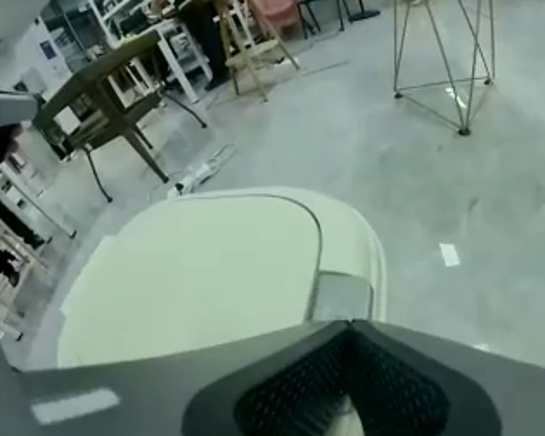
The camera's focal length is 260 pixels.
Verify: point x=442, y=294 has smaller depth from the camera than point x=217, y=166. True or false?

true

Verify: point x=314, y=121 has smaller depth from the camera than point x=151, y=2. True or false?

true

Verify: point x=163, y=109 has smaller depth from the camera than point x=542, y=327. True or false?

false

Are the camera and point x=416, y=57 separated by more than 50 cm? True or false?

true

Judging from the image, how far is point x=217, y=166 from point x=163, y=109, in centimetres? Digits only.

204.6

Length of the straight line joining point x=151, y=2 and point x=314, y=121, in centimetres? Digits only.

197.0

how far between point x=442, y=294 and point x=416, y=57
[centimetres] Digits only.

136.2

